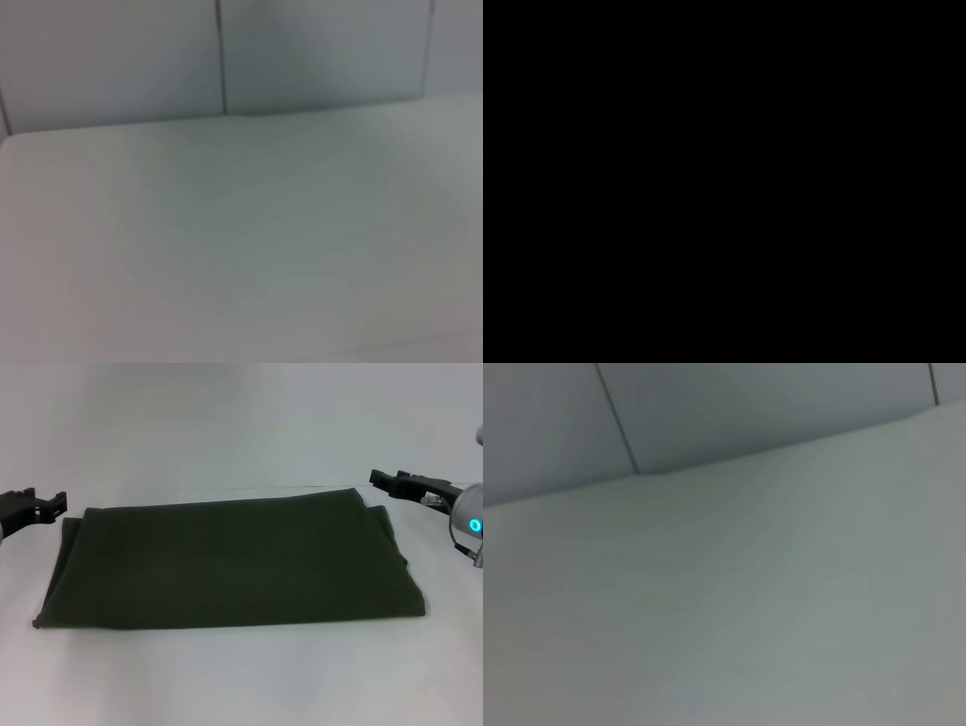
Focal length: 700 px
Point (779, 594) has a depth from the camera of 55.2 cm.
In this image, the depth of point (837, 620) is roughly 49.4 cm.
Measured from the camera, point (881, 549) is 56.6 cm away.
